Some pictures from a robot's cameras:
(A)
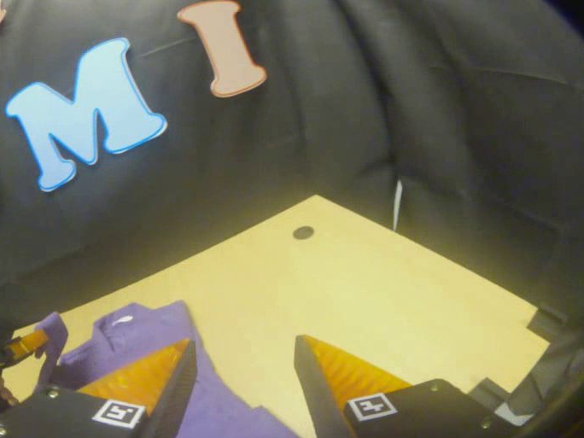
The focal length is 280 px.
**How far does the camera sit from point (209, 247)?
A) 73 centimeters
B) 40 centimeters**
A

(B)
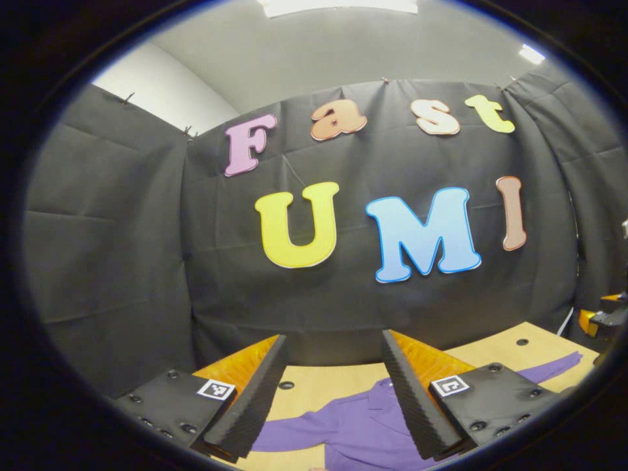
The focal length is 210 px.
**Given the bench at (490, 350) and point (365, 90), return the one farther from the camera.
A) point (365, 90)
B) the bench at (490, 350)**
A

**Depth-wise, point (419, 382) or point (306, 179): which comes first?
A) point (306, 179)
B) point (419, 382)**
B

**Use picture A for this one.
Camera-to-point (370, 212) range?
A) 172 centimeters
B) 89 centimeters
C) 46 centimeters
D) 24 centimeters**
B

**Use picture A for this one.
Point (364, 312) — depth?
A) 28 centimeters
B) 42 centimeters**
B

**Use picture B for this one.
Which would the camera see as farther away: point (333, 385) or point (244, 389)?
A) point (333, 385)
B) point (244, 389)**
A

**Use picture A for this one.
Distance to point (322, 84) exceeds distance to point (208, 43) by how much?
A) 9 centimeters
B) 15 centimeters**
B

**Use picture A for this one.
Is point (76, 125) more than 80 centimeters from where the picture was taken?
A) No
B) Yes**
A

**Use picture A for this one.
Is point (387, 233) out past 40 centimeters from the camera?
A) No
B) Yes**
B

